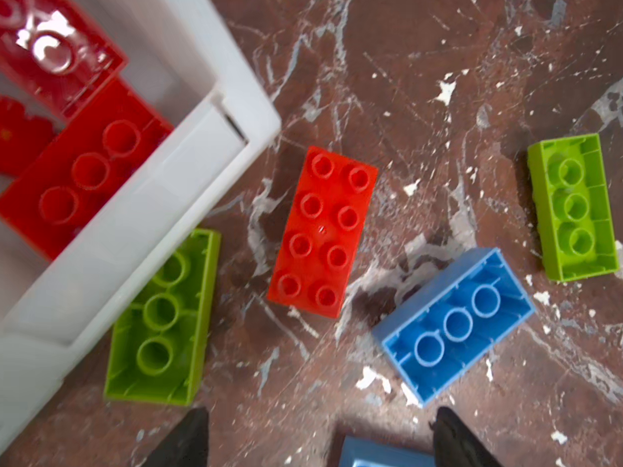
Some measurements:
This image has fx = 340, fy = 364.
Were the photo printed and hung upside down on a wall, which of the red lego at pixel (337, 182) or the lime brick at pixel (158, 349) would be seen nearer the floor?
=> the red lego
If you extend the line from the blue brick at pixel (467, 309) through the red lego at pixel (337, 182) beyond the red lego at pixel (337, 182), does it keep heading right or left horizontally?
=> left
Which is horizontally closer to the image's right edge, the lime brick at pixel (158, 349) or the blue brick at pixel (467, 309)?
=> the blue brick
Tapping the red lego at pixel (337, 182) on its left side as the camera sees it: will that move the red lego at pixel (337, 182) away from the lime brick at pixel (158, 349)?
=> yes
